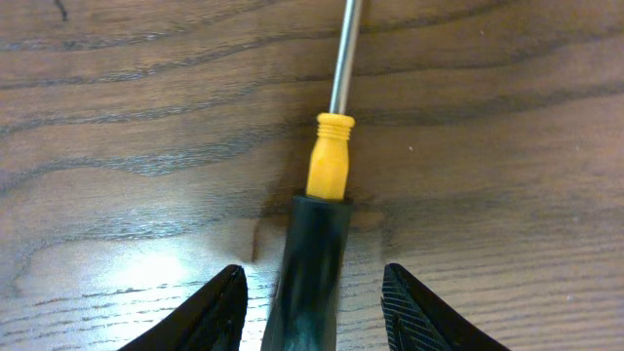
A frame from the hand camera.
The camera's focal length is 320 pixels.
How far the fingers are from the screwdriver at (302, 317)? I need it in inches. 0.3
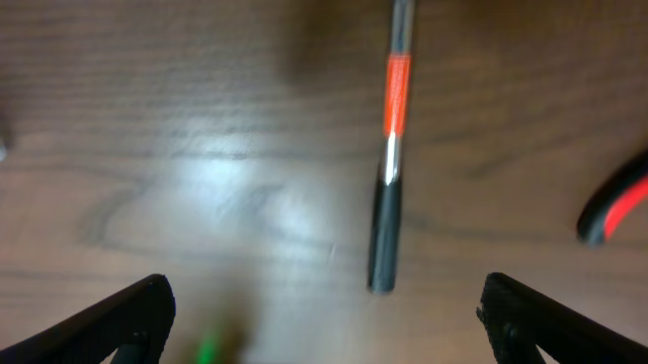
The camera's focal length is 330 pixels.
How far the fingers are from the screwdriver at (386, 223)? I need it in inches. 3.5
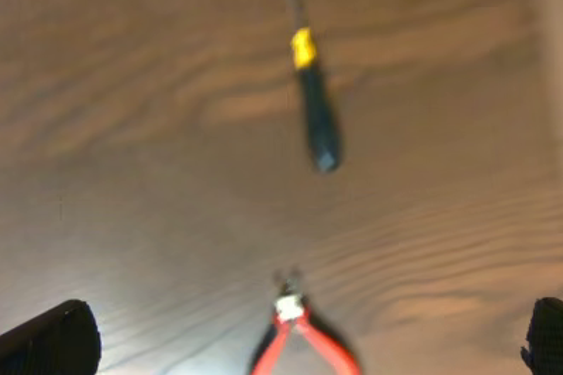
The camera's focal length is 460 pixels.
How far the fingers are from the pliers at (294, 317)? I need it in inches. 10.0
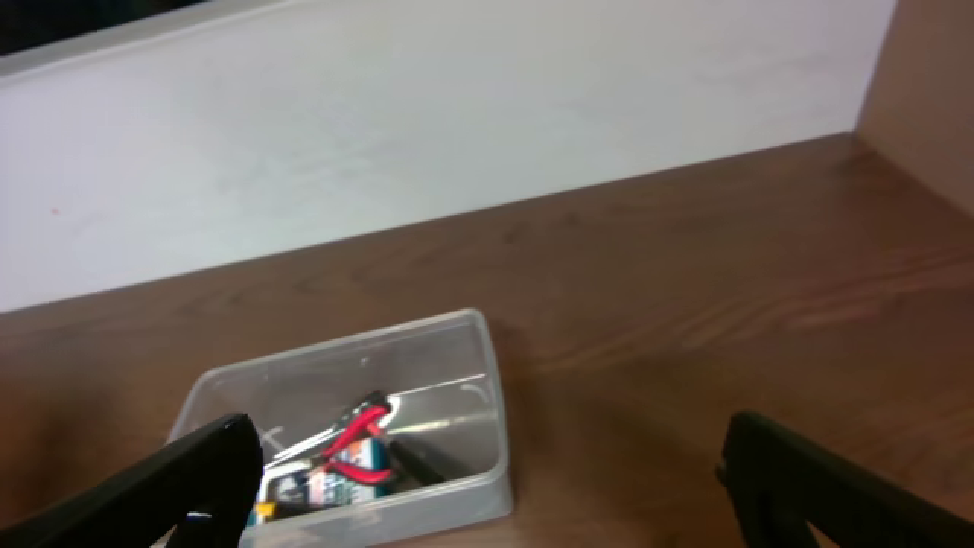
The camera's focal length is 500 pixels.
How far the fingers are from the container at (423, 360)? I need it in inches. 17.7
